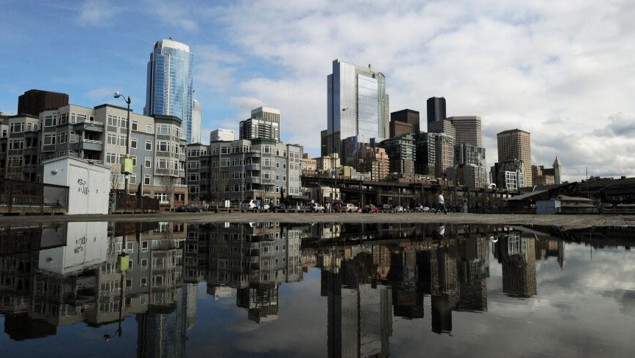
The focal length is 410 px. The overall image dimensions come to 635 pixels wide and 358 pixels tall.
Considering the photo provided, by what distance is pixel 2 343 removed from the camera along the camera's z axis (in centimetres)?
363

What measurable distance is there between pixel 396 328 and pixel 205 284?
3.40m

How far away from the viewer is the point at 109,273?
7.19 m

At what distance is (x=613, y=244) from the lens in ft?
46.2

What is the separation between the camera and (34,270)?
286 inches

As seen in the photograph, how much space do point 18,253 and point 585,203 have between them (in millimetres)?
88759

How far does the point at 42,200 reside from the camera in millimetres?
29743

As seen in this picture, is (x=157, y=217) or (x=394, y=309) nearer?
(x=394, y=309)

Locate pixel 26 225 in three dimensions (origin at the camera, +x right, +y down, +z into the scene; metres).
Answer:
(-14.64, 2.36, 19.84)

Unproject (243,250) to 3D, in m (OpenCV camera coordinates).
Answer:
(-2.08, 2.03, 11.40)

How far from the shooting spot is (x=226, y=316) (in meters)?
4.82

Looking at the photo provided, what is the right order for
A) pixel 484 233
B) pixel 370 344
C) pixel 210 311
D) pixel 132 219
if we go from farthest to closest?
1. pixel 132 219
2. pixel 484 233
3. pixel 210 311
4. pixel 370 344

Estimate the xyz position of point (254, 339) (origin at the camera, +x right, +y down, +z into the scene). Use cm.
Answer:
(-62, 158, 398)

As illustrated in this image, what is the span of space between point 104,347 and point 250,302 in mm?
2223

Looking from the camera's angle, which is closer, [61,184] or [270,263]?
[270,263]

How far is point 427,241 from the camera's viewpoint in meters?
15.0

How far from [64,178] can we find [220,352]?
111 feet

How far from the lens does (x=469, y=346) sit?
151 inches

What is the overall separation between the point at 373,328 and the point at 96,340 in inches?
113

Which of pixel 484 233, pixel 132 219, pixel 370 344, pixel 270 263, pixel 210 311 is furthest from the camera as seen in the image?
pixel 132 219

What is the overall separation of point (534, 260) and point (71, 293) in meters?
9.72

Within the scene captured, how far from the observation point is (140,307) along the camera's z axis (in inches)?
196

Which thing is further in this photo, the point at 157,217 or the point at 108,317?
the point at 157,217
